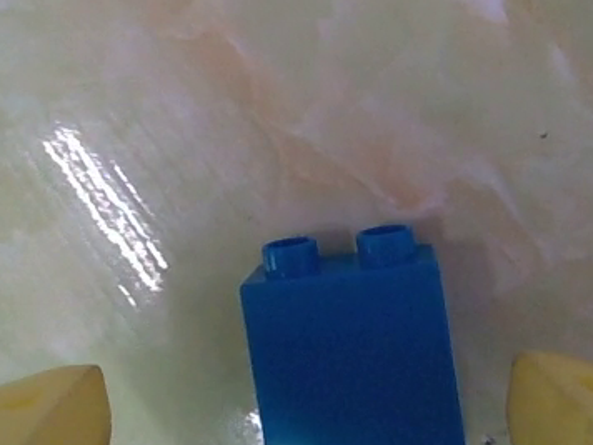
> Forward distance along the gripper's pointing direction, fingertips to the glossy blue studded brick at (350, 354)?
roughly 0.8cm
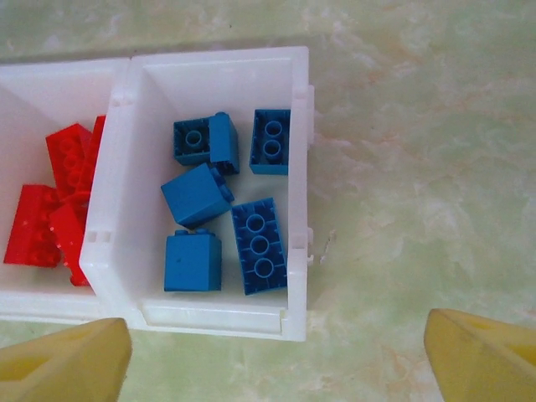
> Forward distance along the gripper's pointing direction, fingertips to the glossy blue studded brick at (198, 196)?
roughly 14.6cm
